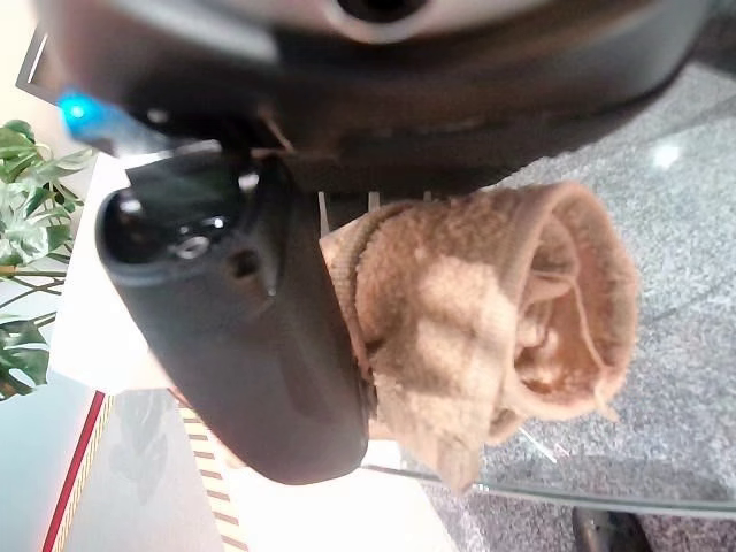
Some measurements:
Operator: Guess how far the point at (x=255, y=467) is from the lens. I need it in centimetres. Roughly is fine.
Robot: 8
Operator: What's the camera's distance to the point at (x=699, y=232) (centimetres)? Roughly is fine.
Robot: 38
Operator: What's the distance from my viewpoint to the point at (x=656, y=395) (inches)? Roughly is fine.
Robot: 15
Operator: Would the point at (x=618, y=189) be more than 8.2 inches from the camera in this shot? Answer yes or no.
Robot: yes
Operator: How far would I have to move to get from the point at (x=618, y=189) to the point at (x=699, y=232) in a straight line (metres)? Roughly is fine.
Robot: 0.10
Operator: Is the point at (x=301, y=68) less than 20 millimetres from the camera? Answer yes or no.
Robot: no
